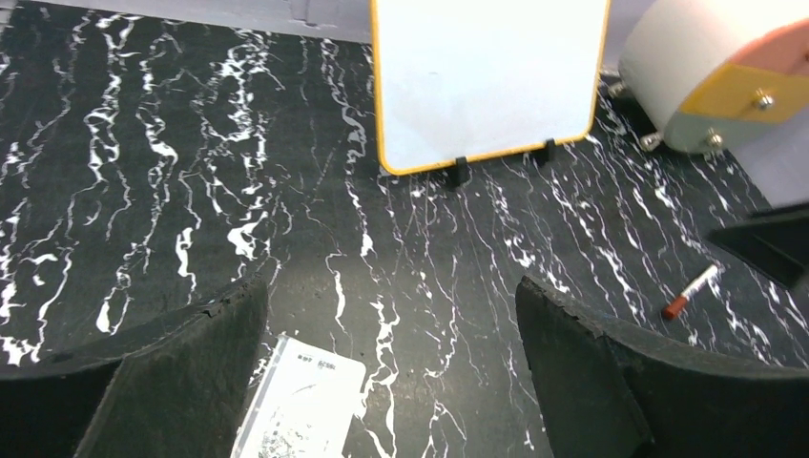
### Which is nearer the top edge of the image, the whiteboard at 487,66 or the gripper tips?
The whiteboard at 487,66

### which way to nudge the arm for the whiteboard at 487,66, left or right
Right

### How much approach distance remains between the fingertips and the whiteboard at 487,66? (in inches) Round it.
15 inches

